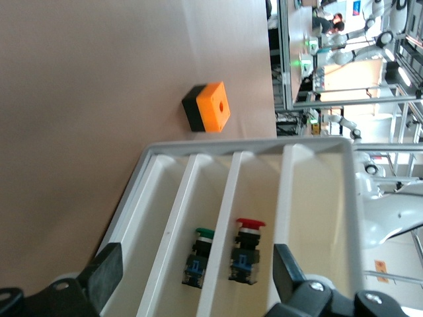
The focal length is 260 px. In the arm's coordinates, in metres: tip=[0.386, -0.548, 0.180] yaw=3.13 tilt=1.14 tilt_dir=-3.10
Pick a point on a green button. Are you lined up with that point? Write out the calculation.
Green button: at (199, 257)
Spot straight below the gripper: (24, 227)
Offset right in the image ≈ 0.161 m
Offset up in the image ≈ -0.076 m
Image right, in the arm's axes = (cos(yaw), sin(yaw)) = (cos(3.13), sin(3.13)) = (-1.000, 0.012)
Image up, in the arm's axes = (-sin(yaw), cos(yaw)) = (-0.012, -1.000)
Move = offset right × image right + offset up × image up = 0.161 × (-1.000, 0.012) + (-0.076) × (-0.012, -1.000) = (-0.160, 0.078) m
Target = tip + move = (0.386, -0.548) + (-0.160, 0.078) = (0.226, -0.470) m
Length of the move = √((-0.160)² + 0.078²) = 0.178 m
Lined up (within 0.02 m)? 0.178 ≥ 0.02, so no
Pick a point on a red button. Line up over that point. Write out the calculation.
Red button: at (249, 255)
Spot straight below the gripper: (24, 227)
Offset right in the image ≈ 0.161 m
Offset up in the image ≈ -0.062 m
Image right, in the arm's axes = (cos(yaw), sin(yaw)) = (cos(3.13), sin(3.13)) = (-1.000, 0.012)
Image up, in the arm's axes = (-sin(yaw), cos(yaw)) = (-0.012, -1.000)
Move = offset right × image right + offset up × image up = 0.161 × (-1.000, 0.012) + (-0.062) × (-0.012, -1.000) = (-0.160, 0.064) m
Target = tip + move = (0.386, -0.548) + (-0.160, 0.064) = (0.226, -0.484) m
Length of the move = √((-0.160)² + 0.064²) = 0.172 m
Lined up before moving (within 0.02 m)? 0.172 ≥ 0.02, so no
